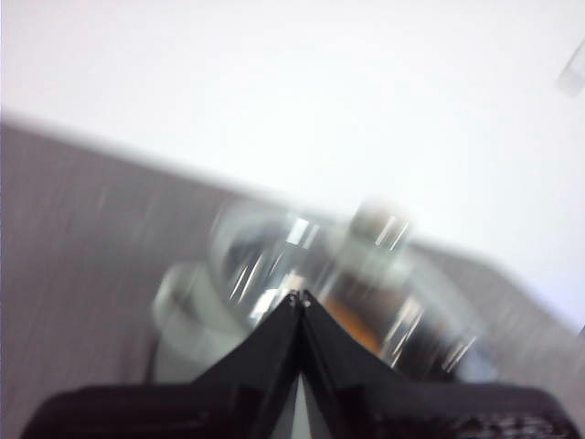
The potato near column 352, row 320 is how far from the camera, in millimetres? 391 millimetres.
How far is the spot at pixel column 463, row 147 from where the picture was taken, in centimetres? 95.7 centimetres.
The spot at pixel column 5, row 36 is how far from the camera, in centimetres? 61.6 centimetres.
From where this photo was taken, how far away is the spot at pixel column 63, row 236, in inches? 18.4 inches.
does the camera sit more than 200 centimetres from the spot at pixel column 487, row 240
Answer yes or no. No.
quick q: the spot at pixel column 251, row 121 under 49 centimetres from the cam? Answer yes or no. No.
